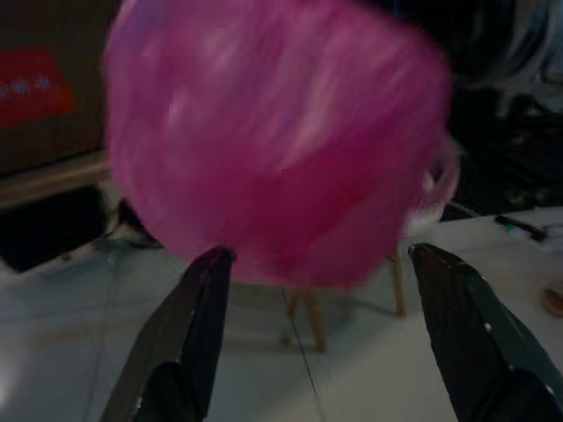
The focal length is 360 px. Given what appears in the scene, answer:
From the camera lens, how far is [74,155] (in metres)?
0.463

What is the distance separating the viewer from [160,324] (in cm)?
7.4

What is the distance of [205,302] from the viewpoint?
80 millimetres

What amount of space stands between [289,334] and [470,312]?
87.7 centimetres

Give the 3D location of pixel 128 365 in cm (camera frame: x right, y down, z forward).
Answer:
(-3.0, 3.0, 6.8)

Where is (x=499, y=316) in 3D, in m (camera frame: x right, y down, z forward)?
(0.044, 0.022, 0.074)

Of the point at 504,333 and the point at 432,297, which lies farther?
the point at 432,297

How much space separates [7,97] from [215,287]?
0.437m

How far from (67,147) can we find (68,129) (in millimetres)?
23

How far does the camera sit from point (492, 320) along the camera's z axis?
7.3 cm

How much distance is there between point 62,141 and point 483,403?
0.510m

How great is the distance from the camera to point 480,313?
74mm

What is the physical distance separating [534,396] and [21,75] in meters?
0.499

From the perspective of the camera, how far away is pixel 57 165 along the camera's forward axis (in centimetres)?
44.3

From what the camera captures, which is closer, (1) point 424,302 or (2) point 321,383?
(1) point 424,302

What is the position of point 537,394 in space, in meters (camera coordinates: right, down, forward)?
(0.045, 0.033, 0.064)

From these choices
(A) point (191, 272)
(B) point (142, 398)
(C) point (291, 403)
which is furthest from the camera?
(C) point (291, 403)

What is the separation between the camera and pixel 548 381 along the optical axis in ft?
0.208

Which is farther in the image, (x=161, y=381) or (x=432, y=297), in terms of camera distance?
(x=432, y=297)

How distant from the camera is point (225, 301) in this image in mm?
103

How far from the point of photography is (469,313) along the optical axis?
0.078 m

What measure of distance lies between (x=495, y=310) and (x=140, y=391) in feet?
0.233

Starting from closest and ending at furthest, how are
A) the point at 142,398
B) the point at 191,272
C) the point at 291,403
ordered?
the point at 142,398, the point at 191,272, the point at 291,403
